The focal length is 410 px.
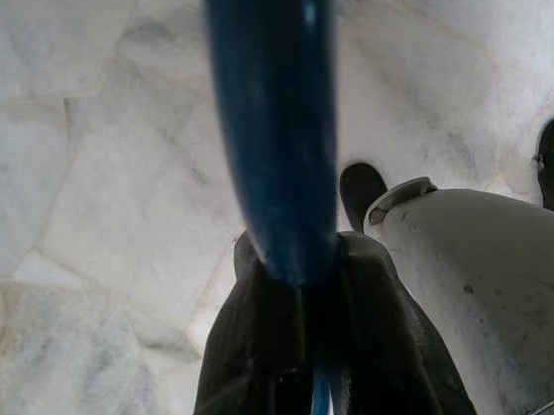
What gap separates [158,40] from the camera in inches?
25.52

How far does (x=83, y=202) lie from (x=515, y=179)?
2.352ft

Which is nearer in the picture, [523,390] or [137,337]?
[523,390]

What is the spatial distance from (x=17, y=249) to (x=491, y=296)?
0.842m

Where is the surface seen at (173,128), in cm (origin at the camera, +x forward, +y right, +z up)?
(66.9, -17.3, 13.2)

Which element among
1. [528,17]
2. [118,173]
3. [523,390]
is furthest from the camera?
[118,173]

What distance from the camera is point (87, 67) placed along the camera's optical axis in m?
0.675

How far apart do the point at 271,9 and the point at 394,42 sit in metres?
0.596

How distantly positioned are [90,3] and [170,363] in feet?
2.113

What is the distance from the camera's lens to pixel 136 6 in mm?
644

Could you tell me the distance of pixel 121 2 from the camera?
2.122 feet

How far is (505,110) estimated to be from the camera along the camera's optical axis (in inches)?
23.31

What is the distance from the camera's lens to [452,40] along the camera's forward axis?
58.6cm

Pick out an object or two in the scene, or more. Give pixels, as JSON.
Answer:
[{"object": "blue hanger", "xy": [270, 112]}]

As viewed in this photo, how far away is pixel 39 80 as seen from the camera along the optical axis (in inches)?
27.31

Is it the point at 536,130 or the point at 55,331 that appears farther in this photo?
the point at 55,331

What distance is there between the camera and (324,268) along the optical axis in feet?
0.226

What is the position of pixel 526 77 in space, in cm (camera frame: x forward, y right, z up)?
(58.2, 36.3, 18.9)
